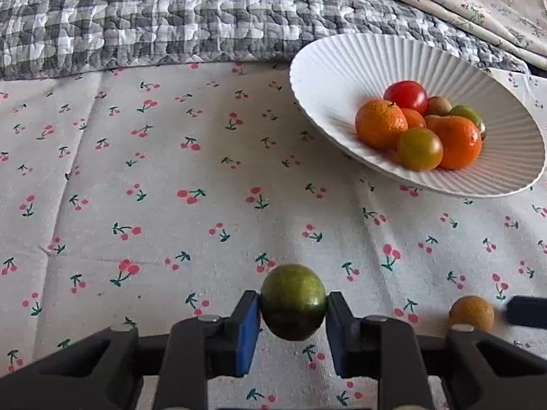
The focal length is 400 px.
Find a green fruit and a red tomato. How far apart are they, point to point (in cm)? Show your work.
Green fruit: pixel (294, 292), depth: about 14.3 cm
Red tomato: pixel (407, 94), depth: about 30.5 cm
Gap across the image: about 15.2 cm
Depth gap = 30.5 - 14.3 = 16.2 cm
Straight-line distance = sqrt(gap across the image^2 + depth gap^2) = sqrt(15.2^2 + 16.2^2) = 22.2 cm
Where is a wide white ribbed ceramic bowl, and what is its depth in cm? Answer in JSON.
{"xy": [344, 70], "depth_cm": 33.1}
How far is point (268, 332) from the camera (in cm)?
19.3
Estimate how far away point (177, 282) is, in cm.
20.7
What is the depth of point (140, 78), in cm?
32.8
